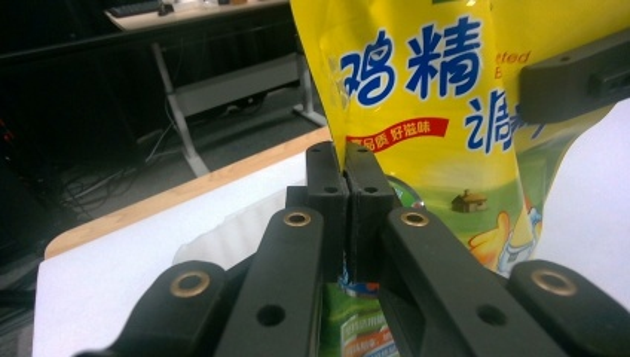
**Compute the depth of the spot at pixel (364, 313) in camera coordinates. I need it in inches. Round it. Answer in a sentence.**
The spot at pixel (364, 313) is at a depth of 4 inches.

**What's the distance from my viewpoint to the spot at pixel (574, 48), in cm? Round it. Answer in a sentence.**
Along the camera's viewing axis, the spot at pixel (574, 48) is 12 centimeters out.

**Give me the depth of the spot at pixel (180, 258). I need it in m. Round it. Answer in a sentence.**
Measured from the camera, the spot at pixel (180, 258) is 0.20 meters away.

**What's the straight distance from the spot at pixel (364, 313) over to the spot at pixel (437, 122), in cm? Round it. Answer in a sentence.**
The distance from the spot at pixel (364, 313) to the spot at pixel (437, 122) is 7 centimeters.

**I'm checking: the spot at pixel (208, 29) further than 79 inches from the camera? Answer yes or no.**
no

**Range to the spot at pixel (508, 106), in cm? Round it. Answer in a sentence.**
Measured from the camera, the spot at pixel (508, 106) is 13 centimeters away.

